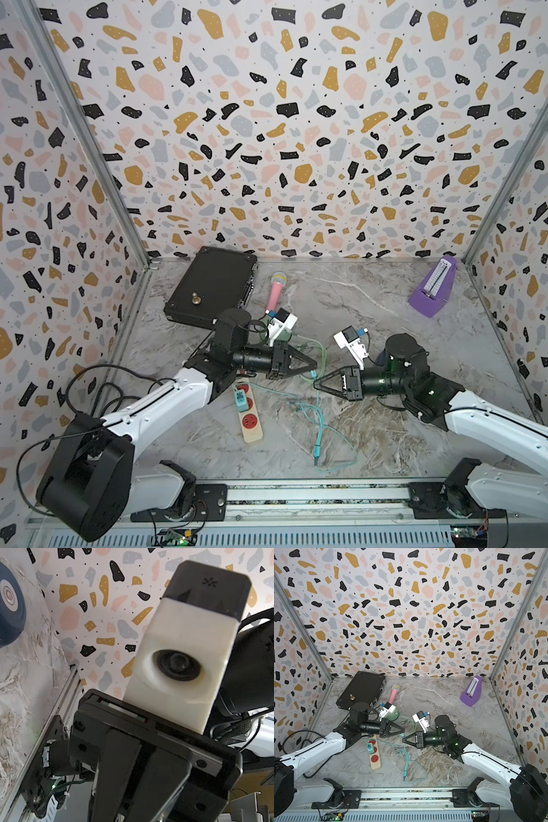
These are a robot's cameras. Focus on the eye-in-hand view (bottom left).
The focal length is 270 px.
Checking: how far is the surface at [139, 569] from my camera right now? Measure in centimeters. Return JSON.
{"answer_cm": 64.8}
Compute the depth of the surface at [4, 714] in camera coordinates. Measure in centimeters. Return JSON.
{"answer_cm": 38.3}
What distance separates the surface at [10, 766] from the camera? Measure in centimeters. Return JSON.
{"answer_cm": 37.5}
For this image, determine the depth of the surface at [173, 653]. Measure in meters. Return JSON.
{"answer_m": 0.118}
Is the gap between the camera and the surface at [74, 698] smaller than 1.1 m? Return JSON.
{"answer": true}
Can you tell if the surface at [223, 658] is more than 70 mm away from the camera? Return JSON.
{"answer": true}
